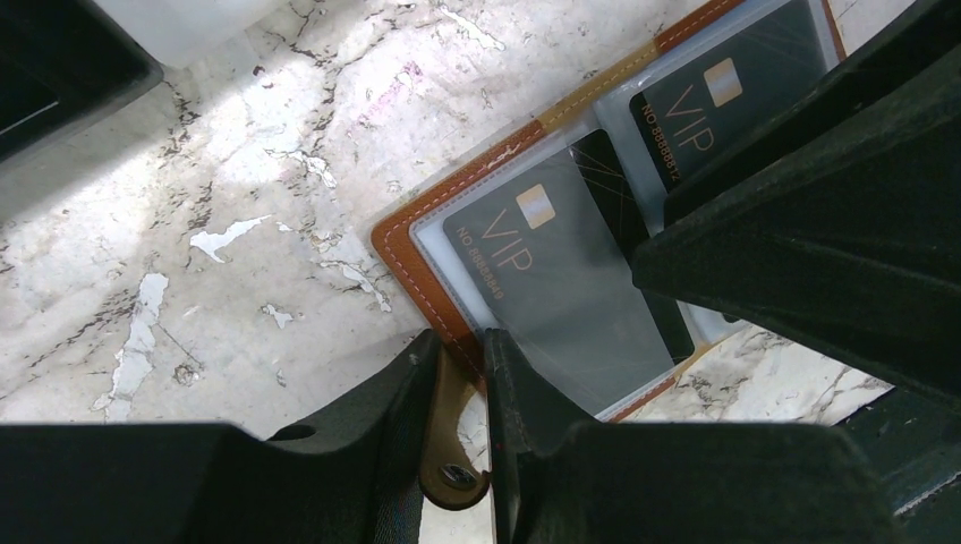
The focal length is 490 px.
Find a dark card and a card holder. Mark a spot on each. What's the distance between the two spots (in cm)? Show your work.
Dark card: at (751, 76), depth ~ 14.4 cm
Card holder: at (569, 176), depth ~ 14.3 cm
Offset across the image ~ 6.2 cm
Depth offset = 14.4 - 14.3 = 0.1 cm
Distance = sqrt(offset across the image**2 + depth offset**2) = sqrt(6.2**2 + 0.1**2) = 6.2 cm
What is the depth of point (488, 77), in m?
0.137
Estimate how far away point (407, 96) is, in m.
0.133
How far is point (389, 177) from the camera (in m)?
0.137
